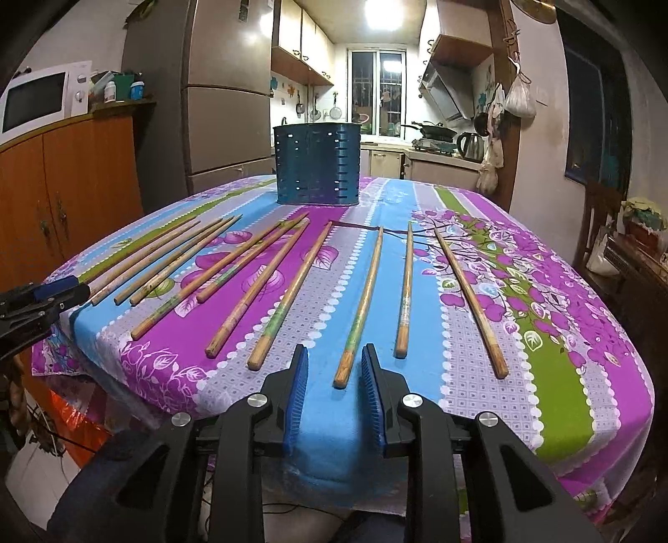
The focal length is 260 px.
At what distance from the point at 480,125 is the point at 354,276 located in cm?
148.3

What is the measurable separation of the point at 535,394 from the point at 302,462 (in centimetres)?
12.9

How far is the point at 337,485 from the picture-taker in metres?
0.092

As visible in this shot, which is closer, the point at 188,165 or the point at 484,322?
the point at 484,322

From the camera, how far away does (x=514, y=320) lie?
6.13 inches

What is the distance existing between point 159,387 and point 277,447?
10.3 centimetres

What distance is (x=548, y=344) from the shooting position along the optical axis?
0.131 metres

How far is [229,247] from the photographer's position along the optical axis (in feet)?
0.888

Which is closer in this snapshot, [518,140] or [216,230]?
[216,230]

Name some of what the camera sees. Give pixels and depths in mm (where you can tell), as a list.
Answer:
- microwave (38, 98)
- fridge (225, 97): 768 mm
- orange cabinet (75, 183)
- kitchen counter (439, 161): 1360 mm
- blue perforated utensil holder (317, 163): 383 mm

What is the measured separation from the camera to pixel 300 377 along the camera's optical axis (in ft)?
0.332

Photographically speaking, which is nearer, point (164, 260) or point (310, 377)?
point (310, 377)

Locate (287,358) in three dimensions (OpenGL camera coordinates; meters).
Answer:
(-0.025, -0.040, -0.136)

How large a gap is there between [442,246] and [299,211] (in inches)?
8.78

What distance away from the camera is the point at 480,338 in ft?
0.475

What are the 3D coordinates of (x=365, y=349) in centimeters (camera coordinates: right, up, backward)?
(1.6, -3.1, -12.1)

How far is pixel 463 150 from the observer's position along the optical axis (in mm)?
1405

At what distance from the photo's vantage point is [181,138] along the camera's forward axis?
705 mm
